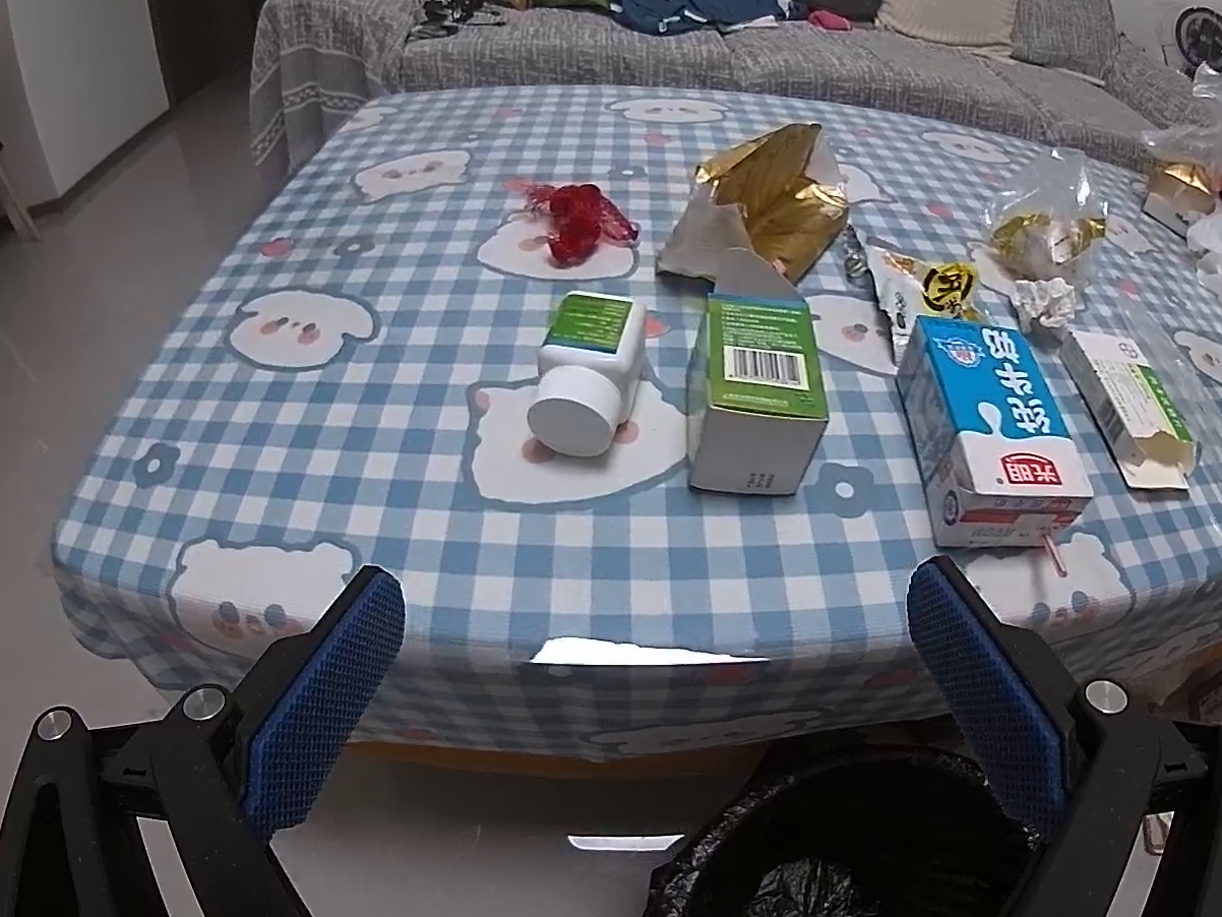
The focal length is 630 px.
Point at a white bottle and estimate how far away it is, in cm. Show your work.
Position in the image: (589, 364)
Edges: (573, 455), (602, 294)
Apparent span = √((602 − 573)² + (455 − 294)²) = 164 px
Real span ≈ 7.3 cm
Distance = focal length × real span / apparent span = 630 × 7.3 / 164 = 28.0 cm
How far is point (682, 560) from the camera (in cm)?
23.8
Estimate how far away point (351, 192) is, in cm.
44.2
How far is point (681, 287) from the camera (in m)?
0.364
